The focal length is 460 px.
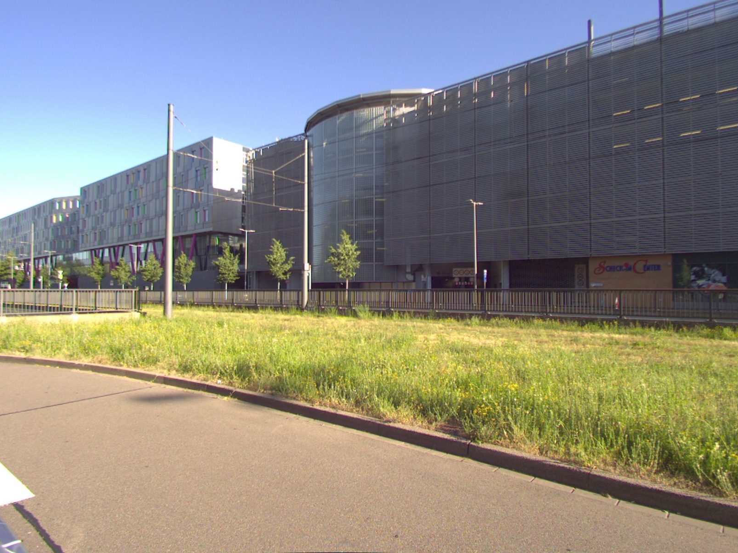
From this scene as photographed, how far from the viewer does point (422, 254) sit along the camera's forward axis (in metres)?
54.9

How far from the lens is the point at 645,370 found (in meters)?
8.18

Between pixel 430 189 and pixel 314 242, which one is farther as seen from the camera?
pixel 314 242

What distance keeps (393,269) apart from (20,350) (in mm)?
47257

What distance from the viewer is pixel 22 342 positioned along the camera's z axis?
11.2 m

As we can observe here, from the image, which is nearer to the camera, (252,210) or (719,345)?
(719,345)

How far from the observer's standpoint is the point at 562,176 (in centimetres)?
4339

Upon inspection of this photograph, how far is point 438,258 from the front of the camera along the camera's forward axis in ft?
167

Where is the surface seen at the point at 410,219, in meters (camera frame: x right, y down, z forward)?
(4.95, -6.71, 56.21)

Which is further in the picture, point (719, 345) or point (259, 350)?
point (719, 345)

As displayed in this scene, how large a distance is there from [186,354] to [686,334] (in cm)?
1439

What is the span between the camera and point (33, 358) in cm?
876

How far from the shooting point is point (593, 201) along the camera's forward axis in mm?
41731

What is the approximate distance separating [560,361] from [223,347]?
6722 millimetres

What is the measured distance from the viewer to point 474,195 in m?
48.7

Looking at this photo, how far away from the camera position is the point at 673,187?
38.3 meters

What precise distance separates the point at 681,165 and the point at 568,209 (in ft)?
28.4

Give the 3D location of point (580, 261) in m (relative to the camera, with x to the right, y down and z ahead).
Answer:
(20.50, -1.48, 46.29)

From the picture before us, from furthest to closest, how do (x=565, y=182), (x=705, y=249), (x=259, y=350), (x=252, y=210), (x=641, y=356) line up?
1. (x=252, y=210)
2. (x=565, y=182)
3. (x=705, y=249)
4. (x=641, y=356)
5. (x=259, y=350)

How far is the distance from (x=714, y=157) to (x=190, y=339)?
41252 mm

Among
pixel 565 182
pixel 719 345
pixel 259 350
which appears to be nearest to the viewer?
pixel 259 350

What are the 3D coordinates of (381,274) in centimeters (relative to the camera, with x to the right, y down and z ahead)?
(149, -20, 5614)

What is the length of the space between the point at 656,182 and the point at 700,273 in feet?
25.4
